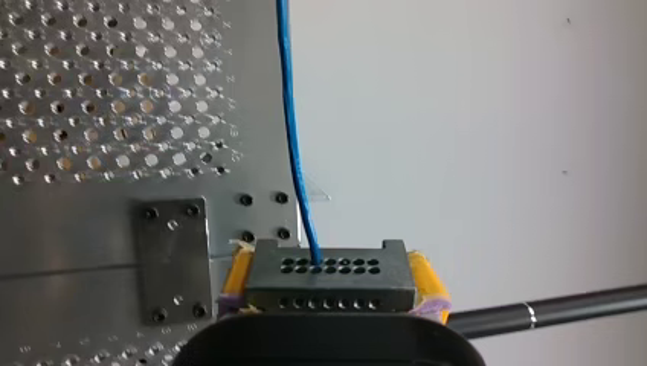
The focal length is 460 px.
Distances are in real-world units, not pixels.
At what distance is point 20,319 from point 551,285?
49.8cm

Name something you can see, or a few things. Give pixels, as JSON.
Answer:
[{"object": "dark connector", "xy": [330, 284]}]

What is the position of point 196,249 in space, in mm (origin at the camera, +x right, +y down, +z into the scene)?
(-102, 42, 363)

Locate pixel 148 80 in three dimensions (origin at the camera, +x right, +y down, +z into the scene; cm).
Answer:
(-13.2, -8.7, 34.5)

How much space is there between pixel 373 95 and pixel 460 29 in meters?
0.101

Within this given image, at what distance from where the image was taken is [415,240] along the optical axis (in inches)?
17.76

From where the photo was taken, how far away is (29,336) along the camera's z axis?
13.47 inches

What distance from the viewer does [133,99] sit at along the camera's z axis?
344 millimetres

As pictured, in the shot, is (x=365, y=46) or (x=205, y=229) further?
(x=365, y=46)

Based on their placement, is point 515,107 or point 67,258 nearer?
point 67,258

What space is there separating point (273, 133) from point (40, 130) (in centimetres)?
16.8

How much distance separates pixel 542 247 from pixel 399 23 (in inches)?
10.89

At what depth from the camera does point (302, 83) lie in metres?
0.398

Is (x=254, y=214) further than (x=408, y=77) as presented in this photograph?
No

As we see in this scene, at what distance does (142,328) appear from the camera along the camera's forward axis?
14.28 inches

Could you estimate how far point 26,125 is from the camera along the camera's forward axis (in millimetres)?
327

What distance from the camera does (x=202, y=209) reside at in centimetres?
36.1

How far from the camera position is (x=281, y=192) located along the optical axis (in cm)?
38.1
